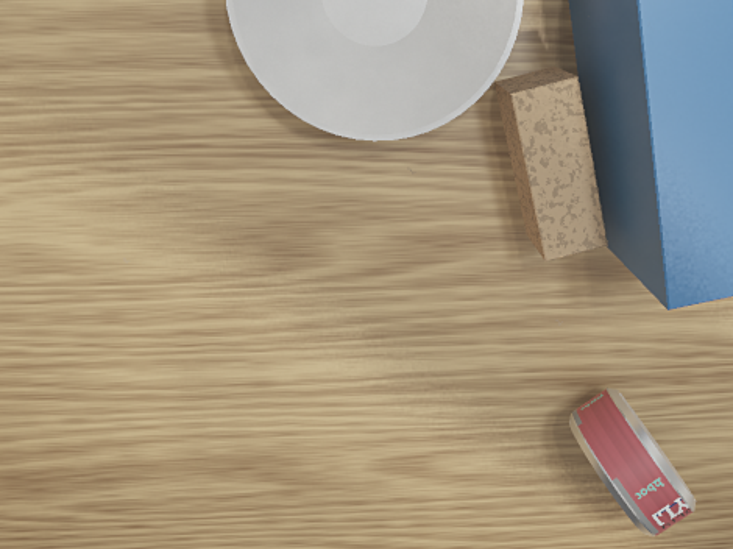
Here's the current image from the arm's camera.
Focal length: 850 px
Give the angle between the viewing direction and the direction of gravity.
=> around 19 degrees
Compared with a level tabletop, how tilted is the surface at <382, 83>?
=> around 43 degrees
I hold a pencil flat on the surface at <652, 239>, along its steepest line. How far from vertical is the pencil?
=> around 0 degrees
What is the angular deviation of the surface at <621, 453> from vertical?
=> around 45 degrees
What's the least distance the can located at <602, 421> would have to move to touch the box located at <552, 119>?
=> around 9.5 cm
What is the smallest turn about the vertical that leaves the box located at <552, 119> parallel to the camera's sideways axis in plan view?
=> around 75 degrees
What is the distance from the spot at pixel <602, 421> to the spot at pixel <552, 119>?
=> around 17.5 cm
